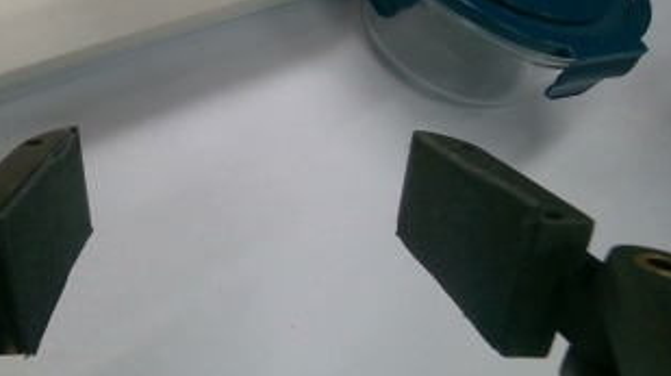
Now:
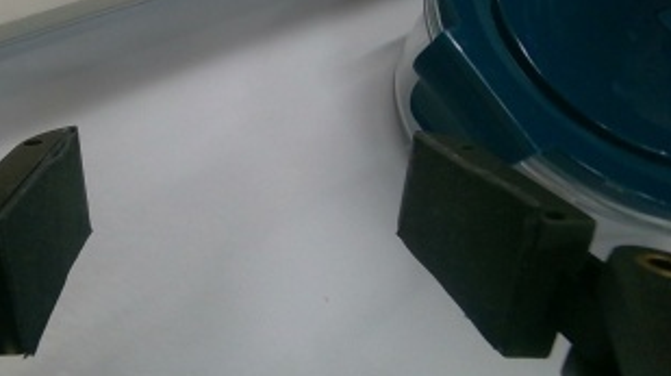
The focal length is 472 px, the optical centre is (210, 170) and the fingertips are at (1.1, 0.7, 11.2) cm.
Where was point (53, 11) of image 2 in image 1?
[45, 62]
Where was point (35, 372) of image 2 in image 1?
out of view
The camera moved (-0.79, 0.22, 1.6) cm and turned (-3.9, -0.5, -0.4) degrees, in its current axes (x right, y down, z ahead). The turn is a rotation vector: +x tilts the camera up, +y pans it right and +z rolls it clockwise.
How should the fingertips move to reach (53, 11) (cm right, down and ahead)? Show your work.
Match in image 1: (45, 62)
Lens distortion: small
With the camera's turn undone = (45, 62) rotated by (3.9, 0.5, 0.4) degrees = (48, 27)
Shift in y = 27 − 11 = 16 px
Pixels from centre = 27 − 170 = -143 px
Depth = (focal length × move down − pixels from centre × move ahead) ÷ shift = (472 × 0.22 − (-143) × 1.6) ÷ 16 = (103.84 − (-228.8)) ÷ 16 = 332.64 ÷ 16 = 20.8 cm
Right of the camera = (x − centre x) × depth ÷ focal length = (53 − 210) × 20.8 ÷ 472 = -6.9 cm
Down from the camera = (y − centre y) × depth ÷ focal length = (11 − 170) × 20.8 ÷ 472 = -7.0 cm
From the fingertips = (right, down, depth) − fingertips = (-6.9, -7.0, 20.8) − (1.1, 0.7, 11.2) = (-8.0, -7.7, 9.6) cm
Between the fingers? no
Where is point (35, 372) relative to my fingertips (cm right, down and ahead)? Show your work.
Match in image 1: out of view, so can't triangulate
Depth ≈ 14.6 cm
Right of the camera = (x − centre x) × depth ÷ focal length = (35 − 210) × 14.6 ÷ 472 = -5.4 cm
Down from the camera = (y − centre y) × depth ÷ focal length = (372 − 170) × 14.6 ÷ 472 = 6.2 cm
From the fingertips = (right, down, depth) − fingertips = (-5.4, 6.2, 14.6) − (1.1, 0.7, 11.2) = (-6.5, 5.5, 3.4) cm
Between the fingers? no
